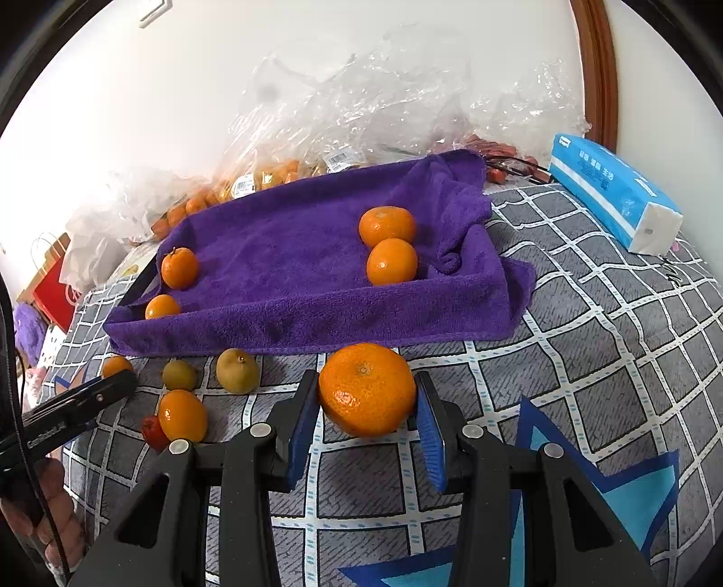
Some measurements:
Compared with the mandarin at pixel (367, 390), is the blue tissue pack further right or left in the photo?
1) right
2) left
1

How must the blue tissue pack at pixel (578, 157) translate in the camera frame (left/right, up/down, forward/back) to arrive where the purple towel at pixel (282, 255) is?
1) 293 millimeters left, then 108 millimeters up, then 47 millimeters forward
2) 293 millimeters left, then 108 millimeters down, then 47 millimeters forward
3) 293 millimeters right, then 108 millimeters down, then 47 millimeters forward
4) 293 millimeters right, then 108 millimeters up, then 47 millimeters forward
2

Going by the picture alone, is the purple towel at pixel (282, 255) up or down from the mandarin? Select one.
1) up
2) down
1

